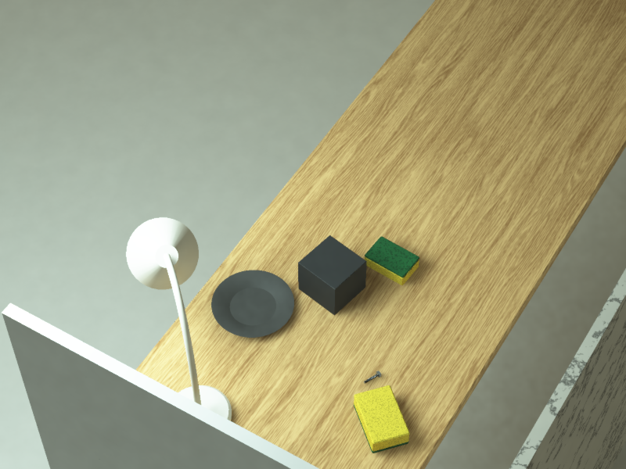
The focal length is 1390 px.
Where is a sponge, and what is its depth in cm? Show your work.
Location: (391, 260)
Opposite edges: (370, 248), (413, 272)
Span in pixels = sqrt((413 - 370)^2 + (272 - 248)^2) = 49 px
Actual span: about 9.5 cm
Depth = focal length * actual span / span in pixels = 1390 * 9.5 / 49 = 269.5 cm
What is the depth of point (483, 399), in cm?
349.3
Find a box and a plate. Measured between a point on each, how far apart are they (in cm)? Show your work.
Box: at (332, 274), depth: about 256.1 cm
Plate: at (253, 303), depth: about 261.9 cm
Gap in the image plane: about 15.9 cm
Depth gap = 261.9 - 256.1 = 5.8 cm
Straight-line distance = sqrt(gap in the image plane^2 + depth gap^2) = sqrt(15.9^2 + 5.8^2) = 16.9 cm
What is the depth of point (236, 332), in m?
2.566
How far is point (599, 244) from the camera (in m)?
3.800
